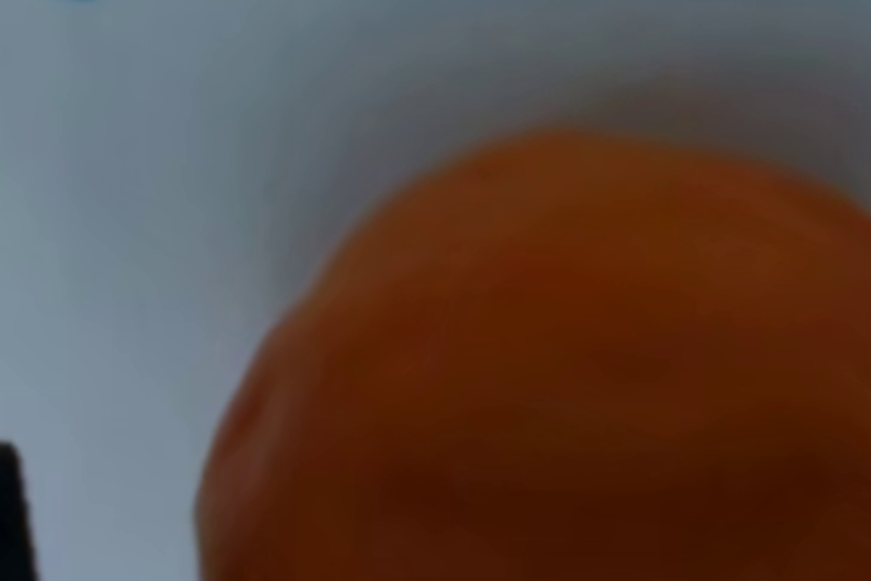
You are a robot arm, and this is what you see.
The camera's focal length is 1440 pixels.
Does the robot need to move its hand up or down, as its camera sees things, to point at the orange at (625, 436)? Up.
Relative to my fingertips, how far to the side is the orange at (625, 436), in centimetres? 0.3 cm right.
